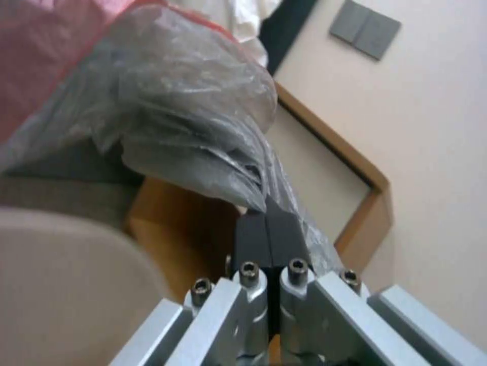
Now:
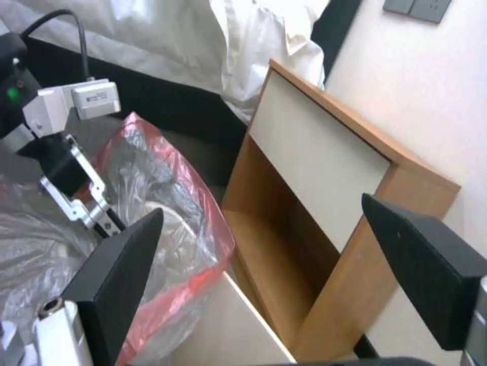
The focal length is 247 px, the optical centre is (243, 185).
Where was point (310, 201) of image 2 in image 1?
hidden
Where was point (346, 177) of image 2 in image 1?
[311, 197]
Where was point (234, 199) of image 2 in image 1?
[148, 204]
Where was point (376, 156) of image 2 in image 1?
[353, 177]
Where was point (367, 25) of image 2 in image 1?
[312, 43]
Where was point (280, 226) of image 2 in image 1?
[203, 244]
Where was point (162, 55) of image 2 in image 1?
out of view
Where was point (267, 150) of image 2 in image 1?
hidden
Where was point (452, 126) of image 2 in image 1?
[387, 161]
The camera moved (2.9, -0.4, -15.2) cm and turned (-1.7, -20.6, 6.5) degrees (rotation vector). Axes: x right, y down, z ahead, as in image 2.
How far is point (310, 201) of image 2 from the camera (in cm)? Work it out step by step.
Match in image 1: hidden, so can't triangulate
Estimated depth ≈ 51.1 cm
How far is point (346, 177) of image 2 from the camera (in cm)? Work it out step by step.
Match in image 1: (311, 197)
Lens distortion: small
Without the rotation = (311, 197) rotated by (1.7, 20.6, -6.5) degrees = (423, 176)
Parallax in x = 423 − 346 = 77 px
Pixels from centre = 423 − 243 = 180 px
Depth = (focal length × move right − pixels from centre × move ahead) ÷ parallax = (247 × 2.9 − 180 × (-15.2)) ÷ 77 = (716.3 − (-2736)) ÷ 77 = 3452.3 ÷ 77 = 44.8 cm
